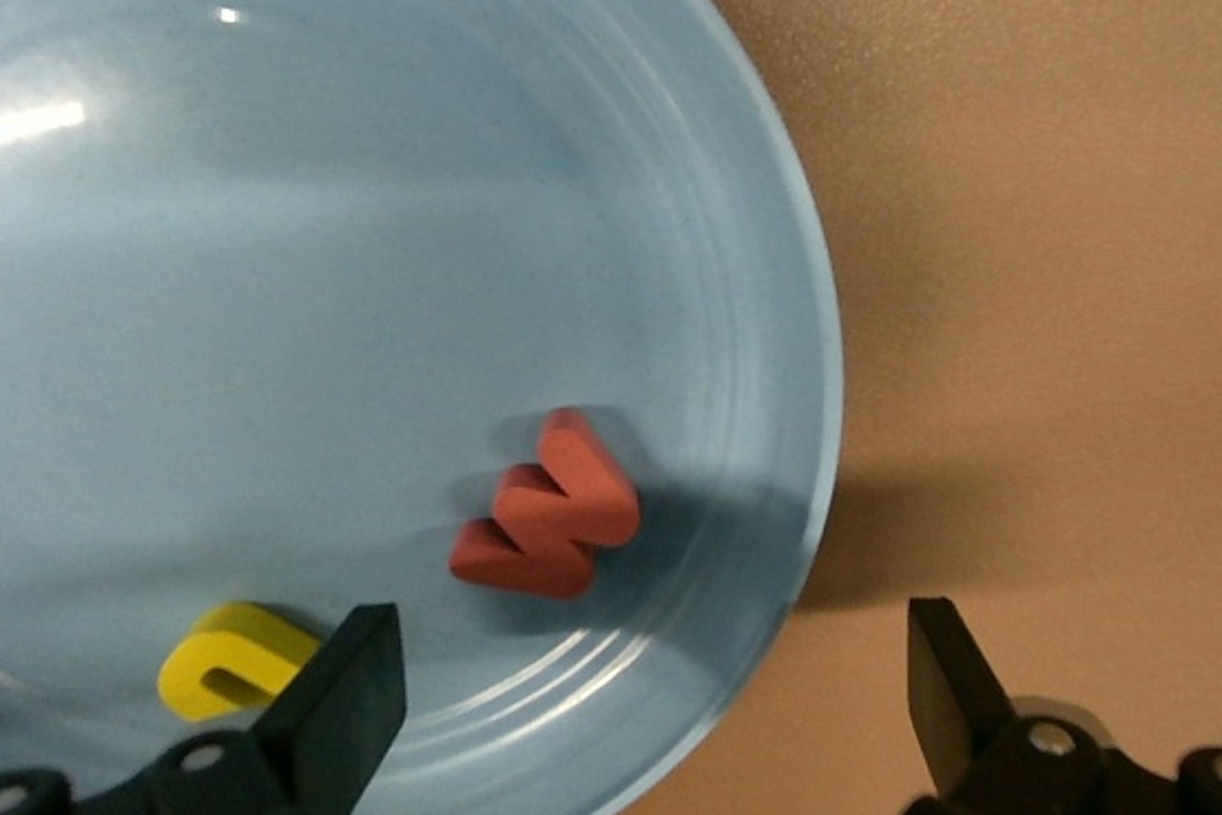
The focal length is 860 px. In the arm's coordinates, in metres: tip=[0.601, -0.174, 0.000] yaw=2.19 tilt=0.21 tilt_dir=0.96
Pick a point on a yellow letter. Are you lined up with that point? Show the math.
Yellow letter: at (233, 656)
Going straight down, the gripper lands at: (657, 612)
Error right in the picture ≈ -0.077 m
Error up in the picture ≈ -0.001 m
Picture right, in the arm's axes = (cos(yaw), sin(yaw)) = (cos(2.19), sin(2.19)) = (-0.580, 0.814)
Picture up, in the arm's axes = (-sin(yaw), cos(yaw)) = (-0.814, -0.580)
Move = error right × picture right + error up × picture up = -0.077 × (-0.580, 0.814) + (-0.001) × (-0.814, -0.580) = (0.045, -0.062) m
Goal = tip + move = (0.601, -0.174) + (0.045, -0.062) = (0.646, -0.236) m
Distance to move = √(0.045² + (-0.062)²) = 0.077 m
Lined up (within 0.02 m)? 0.077 ≥ 0.02, so no
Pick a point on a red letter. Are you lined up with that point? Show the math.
Red letter: at (547, 519)
Going straight down, the gripper lands at: (657, 612)
Error right in the picture ≈ -0.019 m
Error up in the picture ≈ 0.026 m
Picture right, in the arm's axes = (cos(yaw), sin(yaw)) = (cos(2.19), sin(2.19)) = (-0.580, 0.814)
Picture up, in the arm's axes = (-sin(yaw), cos(yaw)) = (-0.814, -0.580)
Move = error right × picture right + error up × picture up = -0.019 × (-0.580, 0.814) + 0.026 × (-0.814, -0.580) = (-0.010, -0.031) m
Goal = tip + move = (0.601, -0.174) + (-0.010, -0.031) = (0.591, -0.205) m
Distance to move = √((-0.010)² + (-0.031)²) = 0.033 m
Lined up (within 0.02 m)? 0.033 ≥ 0.02, so no
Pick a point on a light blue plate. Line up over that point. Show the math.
Light blue plate: at (333, 209)
Going straight down, the gripper lands at: (657, 612)
Error right in the picture ≈ -0.051 m
Error up in the picture ≈ 0.079 m
Picture right, in the arm's axes = (cos(yaw), sin(yaw)) = (cos(2.19), sin(2.19)) = (-0.580, 0.814)
Picture up, in the arm's axes = (-sin(yaw), cos(yaw)) = (-0.814, -0.580)
Move = error right × picture right + error up × picture up = -0.051 × (-0.580, 0.814) + 0.079 × (-0.814, -0.580) = (-0.035, -0.087) m
Goal = tip + move = (0.601, -0.174) + (-0.035, -0.087) = (0.566, -0.261) m
Distance to move = √((-0.035)² + (-0.087)²) = 0.094 m
Lined up already (within 0.02 m)? 0.094 ≥ 0.02, so no
